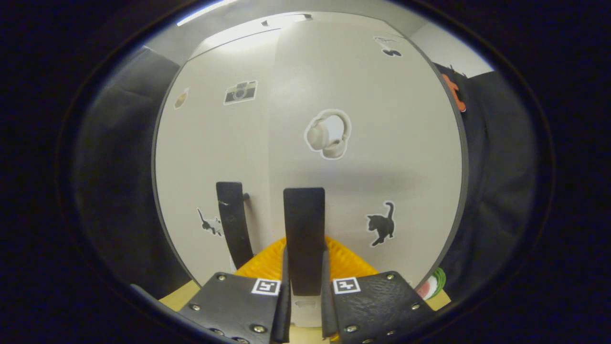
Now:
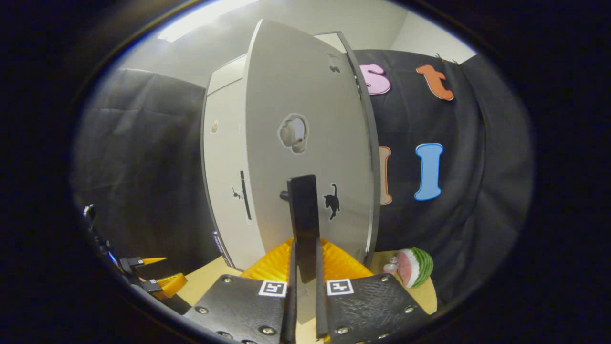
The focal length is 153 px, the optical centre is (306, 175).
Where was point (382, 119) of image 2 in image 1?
hidden
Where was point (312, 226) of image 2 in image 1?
moved
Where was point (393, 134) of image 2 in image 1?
hidden
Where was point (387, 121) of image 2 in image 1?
hidden
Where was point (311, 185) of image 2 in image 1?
moved
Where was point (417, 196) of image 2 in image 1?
hidden
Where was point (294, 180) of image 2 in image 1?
moved
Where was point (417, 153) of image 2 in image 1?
hidden
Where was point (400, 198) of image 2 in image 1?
hidden
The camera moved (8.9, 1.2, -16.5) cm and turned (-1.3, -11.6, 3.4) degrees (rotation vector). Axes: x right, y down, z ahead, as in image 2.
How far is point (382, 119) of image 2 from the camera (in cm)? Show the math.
Match in image 1: hidden, so can't triangulate
Estimated depth ≈ 52.3 cm
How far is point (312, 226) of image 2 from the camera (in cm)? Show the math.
Match in image 1: it moved, so can't triangulate
Estimated depth ≈ 13.3 cm
